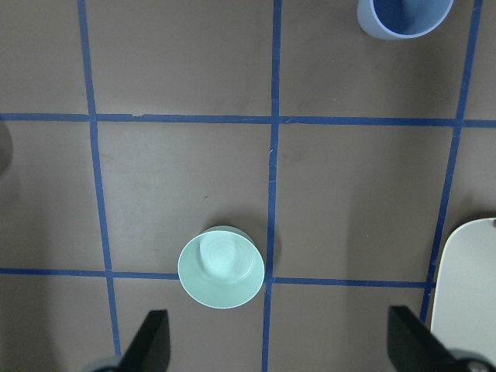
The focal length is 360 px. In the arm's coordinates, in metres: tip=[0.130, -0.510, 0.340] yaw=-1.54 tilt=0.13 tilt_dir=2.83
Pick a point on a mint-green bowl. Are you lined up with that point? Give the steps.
Mint-green bowl: at (221, 270)
Spot straight below the gripper: (270, 174)
Gap right in the picture ≈ -0.075 m
Gap up in the picture ≈ -0.147 m
Picture right, in the arm's axes = (cos(yaw), sin(yaw)) = (cos(-1.54), sin(-1.54)) = (0.031, -1.000)
Picture up, in the arm's axes = (-sin(yaw), cos(yaw)) = (1.000, 0.031)
Move = gap right × picture right + gap up × picture up = -0.075 × (0.031, -1.000) + (-0.147) × (1.000, 0.031) = (-0.149, 0.070) m
Goal = tip + move = (0.130, -0.510) + (-0.149, 0.070) = (-0.019, -0.440) m
Distance to move = √((-0.149)² + 0.070²) = 0.165 m
Lined up (within 0.02 m)? 0.165 ≥ 0.02, so no
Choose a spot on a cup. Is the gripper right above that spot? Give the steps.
Cup: at (388, 19)
Spot straight below the gripper: (270, 174)
Gap right in the picture ≈ 0.143 m
Gap up in the picture ≈ 0.187 m
Picture right, in the arm's axes = (cos(yaw), sin(yaw)) = (cos(-1.54), sin(-1.54)) = (0.031, -1.000)
Picture up, in the arm's axes = (-sin(yaw), cos(yaw)) = (1.000, 0.031)
Move = gap right × picture right + gap up × picture up = 0.143 × (0.031, -1.000) + 0.187 × (1.000, 0.031) = (0.191, -0.137) m
Goal = tip + move = (0.130, -0.510) + (0.191, -0.137) = (0.321, -0.647) m
Distance to move = √(0.191² + (-0.137)²) = 0.235 m
Lined up (within 0.02 m)? 0.235 ≥ 0.02, so no
